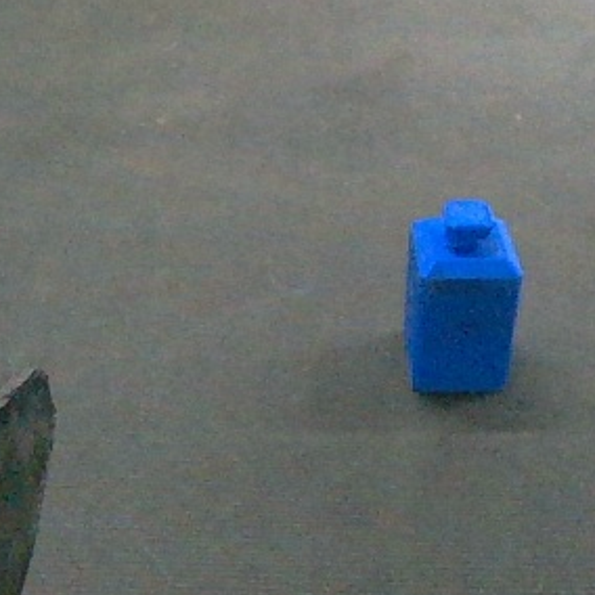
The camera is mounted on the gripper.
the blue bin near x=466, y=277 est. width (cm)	5
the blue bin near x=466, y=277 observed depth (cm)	37
